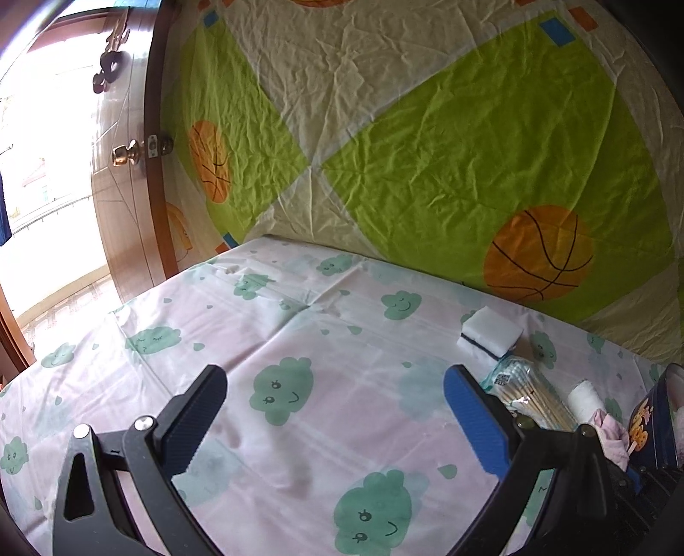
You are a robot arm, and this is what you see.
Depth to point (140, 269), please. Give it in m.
0.653 m from the camera.

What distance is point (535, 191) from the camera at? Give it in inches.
It's 8.1 in away.

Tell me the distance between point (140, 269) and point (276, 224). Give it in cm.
Roughly 55.9 cm in a straight line.

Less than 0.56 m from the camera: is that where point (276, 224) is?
Yep.

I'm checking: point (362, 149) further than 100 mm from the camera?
Yep.

